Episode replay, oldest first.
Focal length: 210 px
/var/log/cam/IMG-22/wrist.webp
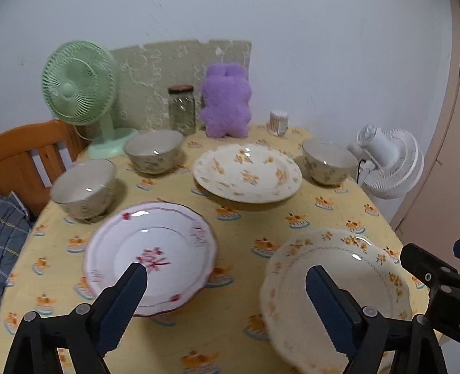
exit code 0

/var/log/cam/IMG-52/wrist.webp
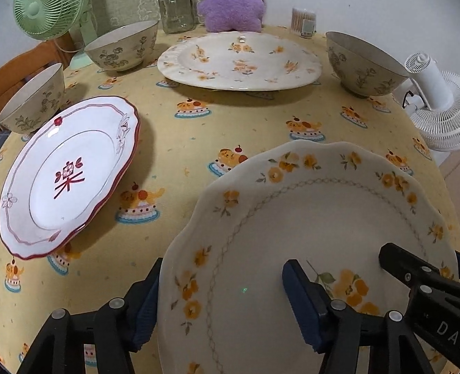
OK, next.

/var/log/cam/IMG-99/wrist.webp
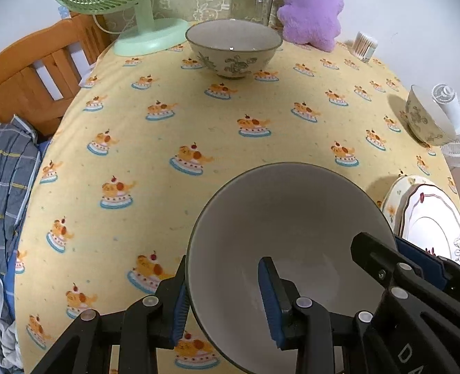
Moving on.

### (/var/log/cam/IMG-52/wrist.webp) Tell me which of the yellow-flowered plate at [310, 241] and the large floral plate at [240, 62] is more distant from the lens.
The large floral plate sits farther back.

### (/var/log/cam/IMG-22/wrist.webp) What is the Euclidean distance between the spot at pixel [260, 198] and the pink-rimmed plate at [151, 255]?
Approximately 7.2 inches.

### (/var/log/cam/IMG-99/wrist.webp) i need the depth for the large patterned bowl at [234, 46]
It's roughly 10.7 inches from the lens.

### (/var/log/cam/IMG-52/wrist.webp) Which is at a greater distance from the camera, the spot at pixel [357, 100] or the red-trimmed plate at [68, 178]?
The spot at pixel [357, 100] is farther.

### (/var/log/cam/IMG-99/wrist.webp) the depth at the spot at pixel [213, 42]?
10.3 inches from the camera.

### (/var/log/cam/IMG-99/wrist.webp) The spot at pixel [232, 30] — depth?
Looks like 10.3 inches.

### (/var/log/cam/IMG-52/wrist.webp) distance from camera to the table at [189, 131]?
Approximately 7.6 inches.

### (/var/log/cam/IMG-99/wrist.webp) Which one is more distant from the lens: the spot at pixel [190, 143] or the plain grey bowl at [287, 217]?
The spot at pixel [190, 143].

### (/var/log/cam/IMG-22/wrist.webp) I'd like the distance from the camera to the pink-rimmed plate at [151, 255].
Its depth is about 10.4 inches.

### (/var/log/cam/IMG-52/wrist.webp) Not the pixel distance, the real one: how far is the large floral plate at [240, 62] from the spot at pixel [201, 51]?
Around 2.5 inches.

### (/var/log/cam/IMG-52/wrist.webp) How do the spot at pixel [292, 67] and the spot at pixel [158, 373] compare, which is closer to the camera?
Closer: the spot at pixel [158, 373]

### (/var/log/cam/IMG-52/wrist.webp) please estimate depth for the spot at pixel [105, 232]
Estimated at 5.5 inches.

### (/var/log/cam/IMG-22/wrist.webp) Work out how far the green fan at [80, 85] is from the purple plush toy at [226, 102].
Just about 14.4 inches.

